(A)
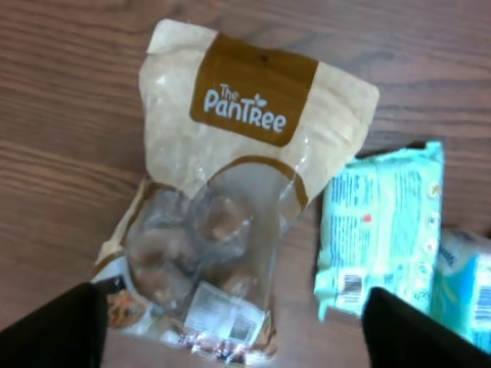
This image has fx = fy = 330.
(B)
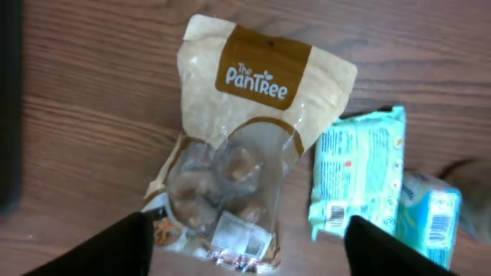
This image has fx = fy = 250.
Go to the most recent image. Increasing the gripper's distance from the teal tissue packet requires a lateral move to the left.
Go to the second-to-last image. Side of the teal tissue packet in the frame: right.
